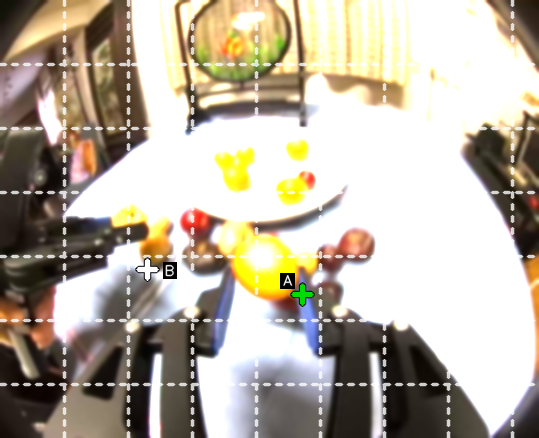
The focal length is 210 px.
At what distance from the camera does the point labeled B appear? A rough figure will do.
~0.22 meters
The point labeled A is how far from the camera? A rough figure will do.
~0.10 meters
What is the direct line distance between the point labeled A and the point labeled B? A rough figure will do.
~0.21 meters
